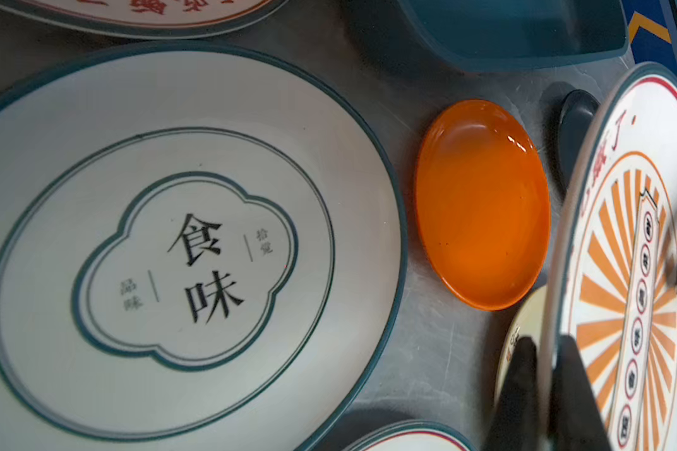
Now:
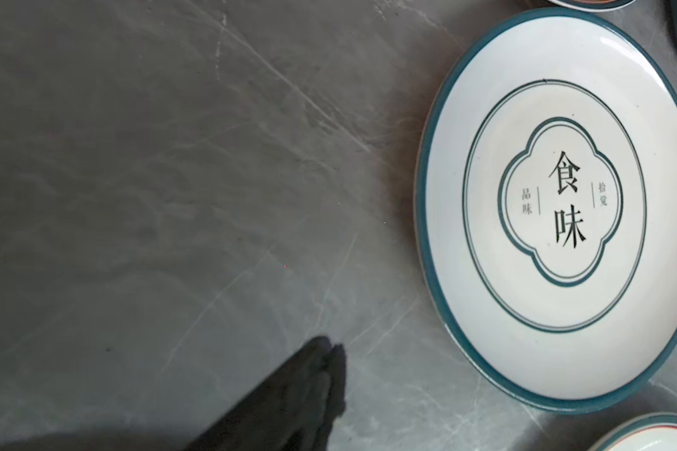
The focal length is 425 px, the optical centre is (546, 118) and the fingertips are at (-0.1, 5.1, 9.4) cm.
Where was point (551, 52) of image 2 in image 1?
[141, 100]
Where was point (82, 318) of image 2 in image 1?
out of view
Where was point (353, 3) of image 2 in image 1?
out of view
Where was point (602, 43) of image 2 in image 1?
[233, 72]
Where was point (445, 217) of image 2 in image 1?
out of view
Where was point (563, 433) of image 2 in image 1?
out of view
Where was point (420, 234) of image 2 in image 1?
out of view
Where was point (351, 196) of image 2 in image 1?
out of view
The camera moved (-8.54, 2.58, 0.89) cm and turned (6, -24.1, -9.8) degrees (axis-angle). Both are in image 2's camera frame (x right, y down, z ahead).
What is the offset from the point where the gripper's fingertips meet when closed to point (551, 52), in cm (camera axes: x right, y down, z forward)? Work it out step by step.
Same point in image 1: (141, 100)
Lens distortion: small
With the camera's turn undone = (141, 100) rotated by (-6, 24.1, 9.8) degrees = (399, 104)
Shift in x = 399 - 551 = -152 px
Pixels from centre = 399 - 546 = -147 px
Depth = (focal length * move right - pixels from centre * move ahead) / shift = (425 * (-8.54) - (-147) * 0.89) / (-152) = (-3629.5 - (-130.83)) / (-152) = -3498.67 / (-152) = 23.0 cm
Right of the camera: about 0.3 cm
Down from the camera: about -3.3 cm
From the fingertips = (right, down, depth) - fingertips = (0.3, -3.3, 23.0) - (-0.1, 5.1, 9.4) = (0.4, -8.4, 13.6) cm
Between the fingers? no
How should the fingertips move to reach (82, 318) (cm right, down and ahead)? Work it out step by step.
Same point in image 1: out of view, so can't triangulate
Depth: about 12.2 cm
Right of the camera: about -13.3 cm
Down from the camera: about 5.4 cm
From the fingertips = (right, down, depth) - fingertips = (-13.3, 5.4, 12.2) - (-0.1, 5.1, 9.4) = (-13.2, 0.3, 2.8) cm
Between the fingers? no
